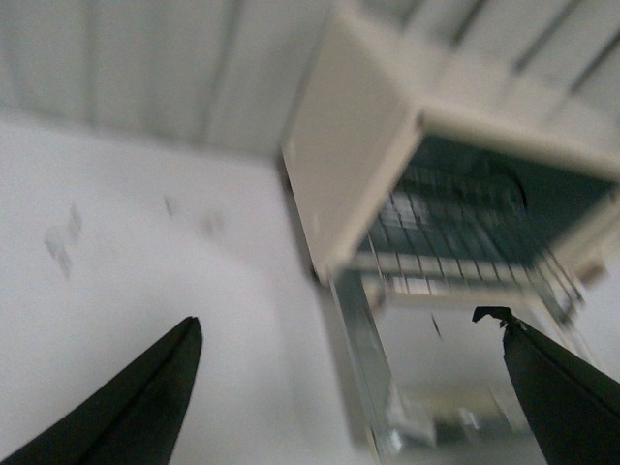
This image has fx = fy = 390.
- Distance to the spot at pixel [523, 220] exceeds distance to the spot at pixel [108, 248] by how much (cm)? Digits only.
= 13
- Distance to the spot at pixel [316, 265] exceeds distance to the spot at pixel [333, 426] by how much (cm)? Digits only.
= 7
- Distance to the spot at pixel [112, 143] exceeds distance to the spot at pixel [226, 436] by how much (cm)? Digits only.
= 18
- What's the depth of the spot at pixel [544, 360] in this frame (cm)? Digits only.
= 8
- Estimate how far the spot at pixel [523, 220] lies from the spot at pixel [316, 265] in the physical scene. Give it in cm. Digits only.
= 28
- Find the distance between the spot at pixel [112, 143] and the spot at pixel [226, 436]. Give it in cm. Digits only.
= 34
